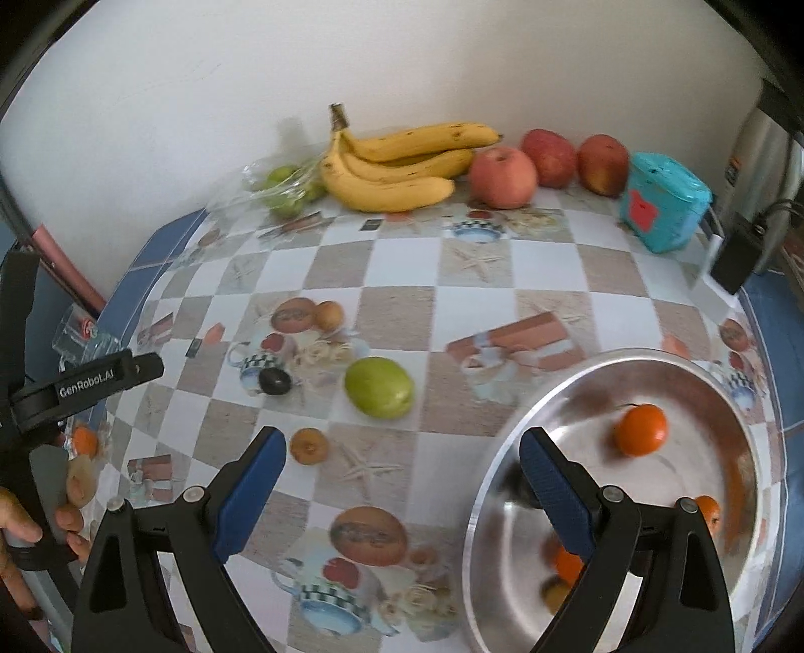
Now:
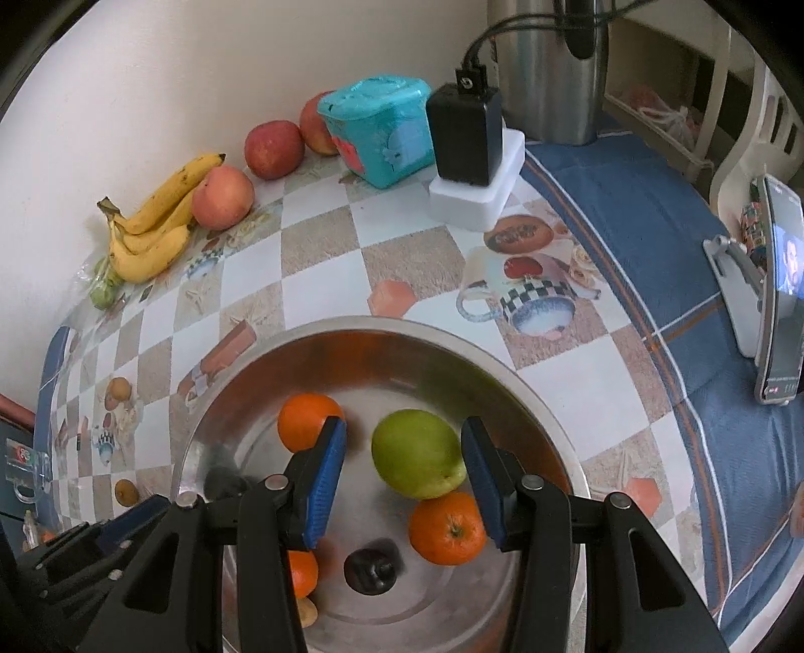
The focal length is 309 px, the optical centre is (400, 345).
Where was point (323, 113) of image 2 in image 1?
[643, 170]
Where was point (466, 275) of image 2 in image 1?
[712, 352]
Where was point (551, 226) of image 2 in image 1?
[748, 337]
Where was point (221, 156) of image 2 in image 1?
[500, 136]
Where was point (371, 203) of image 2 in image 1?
[646, 261]
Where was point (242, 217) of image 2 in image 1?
[520, 207]
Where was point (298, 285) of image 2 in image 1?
[605, 304]
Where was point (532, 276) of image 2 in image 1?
[740, 369]
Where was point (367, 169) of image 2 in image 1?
[653, 232]
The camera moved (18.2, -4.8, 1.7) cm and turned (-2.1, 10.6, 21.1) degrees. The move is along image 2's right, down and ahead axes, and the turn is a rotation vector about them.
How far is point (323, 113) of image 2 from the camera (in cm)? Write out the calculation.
Same point in image 1: (643, 170)
Lens distortion: too large to triangulate
Depth by eye ≈ 19.5 cm
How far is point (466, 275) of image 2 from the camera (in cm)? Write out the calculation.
Same point in image 1: (712, 352)
Lens distortion: too large to triangulate
Depth by eye ≈ 19.5 cm
